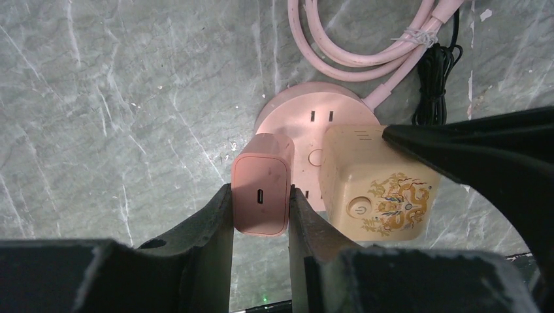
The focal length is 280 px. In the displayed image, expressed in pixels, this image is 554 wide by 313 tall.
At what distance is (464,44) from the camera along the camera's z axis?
0.202 metres

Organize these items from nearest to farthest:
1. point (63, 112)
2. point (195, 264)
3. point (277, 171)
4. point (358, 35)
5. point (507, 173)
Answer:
1. point (195, 264)
2. point (507, 173)
3. point (277, 171)
4. point (358, 35)
5. point (63, 112)

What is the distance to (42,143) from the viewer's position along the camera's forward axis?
0.234m

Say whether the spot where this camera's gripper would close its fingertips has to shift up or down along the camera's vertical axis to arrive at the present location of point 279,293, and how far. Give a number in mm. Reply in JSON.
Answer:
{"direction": "down", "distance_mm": 141}

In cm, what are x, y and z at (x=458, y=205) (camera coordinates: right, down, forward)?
(17.7, 4.5, 27.1)

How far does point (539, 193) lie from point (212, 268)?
96 mm

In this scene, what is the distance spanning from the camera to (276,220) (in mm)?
132

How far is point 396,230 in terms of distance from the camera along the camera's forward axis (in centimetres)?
16.3

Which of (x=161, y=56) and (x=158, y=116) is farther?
(x=158, y=116)

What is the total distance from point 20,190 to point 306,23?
291 mm

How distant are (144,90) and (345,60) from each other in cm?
15.1

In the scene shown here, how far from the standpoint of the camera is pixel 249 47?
0.661 ft

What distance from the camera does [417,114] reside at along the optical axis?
22.2cm

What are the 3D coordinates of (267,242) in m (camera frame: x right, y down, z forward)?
(-0.009, 0.087, 0.291)

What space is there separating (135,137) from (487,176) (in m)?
0.235

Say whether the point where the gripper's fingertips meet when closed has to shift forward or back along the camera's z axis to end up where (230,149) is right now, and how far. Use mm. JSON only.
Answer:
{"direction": "forward", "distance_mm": 90}

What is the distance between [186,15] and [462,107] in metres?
0.221

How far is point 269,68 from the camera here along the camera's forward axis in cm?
20.8

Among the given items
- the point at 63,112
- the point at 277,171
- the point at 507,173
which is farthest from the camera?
the point at 63,112

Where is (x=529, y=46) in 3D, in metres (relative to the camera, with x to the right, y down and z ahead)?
(0.184, -0.081, 0.203)

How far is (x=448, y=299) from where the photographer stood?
0.099ft

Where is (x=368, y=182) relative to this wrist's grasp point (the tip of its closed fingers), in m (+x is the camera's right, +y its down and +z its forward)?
(0.055, -0.004, 0.000)

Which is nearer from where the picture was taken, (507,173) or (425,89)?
(507,173)

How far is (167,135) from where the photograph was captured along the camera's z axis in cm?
23.3

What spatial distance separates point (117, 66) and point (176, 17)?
0.058 metres

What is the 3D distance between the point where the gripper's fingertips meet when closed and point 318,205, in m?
0.090

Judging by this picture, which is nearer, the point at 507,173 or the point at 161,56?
the point at 507,173
